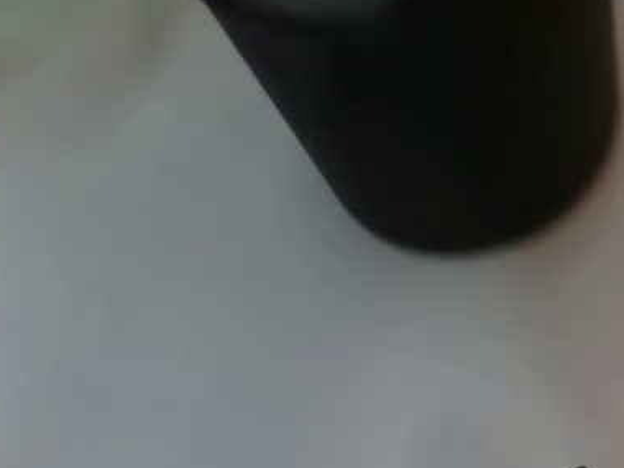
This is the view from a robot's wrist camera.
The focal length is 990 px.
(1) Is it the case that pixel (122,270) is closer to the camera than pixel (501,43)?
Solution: No.
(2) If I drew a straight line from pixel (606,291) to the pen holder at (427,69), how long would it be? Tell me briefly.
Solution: distance from pixel (606,291) to the pen holder at (427,69) is roughly 8.8 centimetres
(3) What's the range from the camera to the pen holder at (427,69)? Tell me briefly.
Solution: The pen holder at (427,69) lies at roughly 18.0 centimetres from the camera.
